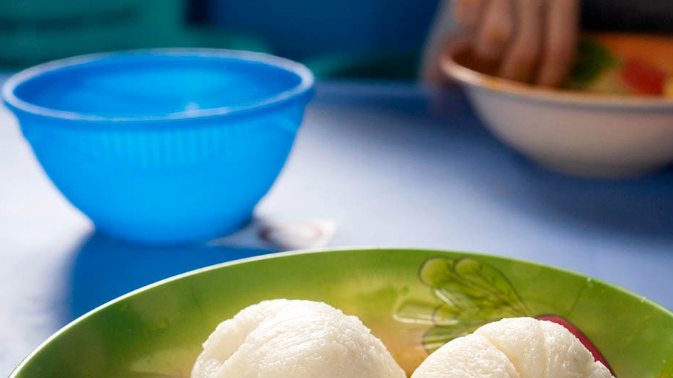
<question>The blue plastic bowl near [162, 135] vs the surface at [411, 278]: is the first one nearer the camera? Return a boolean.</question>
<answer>False</answer>
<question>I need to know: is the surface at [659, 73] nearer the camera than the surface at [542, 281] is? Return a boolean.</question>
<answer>False</answer>
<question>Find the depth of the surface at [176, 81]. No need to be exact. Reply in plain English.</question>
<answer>In camera coordinates, the surface at [176, 81] has a depth of 25 inches.</answer>
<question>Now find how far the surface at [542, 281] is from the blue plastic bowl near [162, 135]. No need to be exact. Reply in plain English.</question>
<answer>As the crow flies, the blue plastic bowl near [162, 135] to the surface at [542, 281] is 8 inches.</answer>
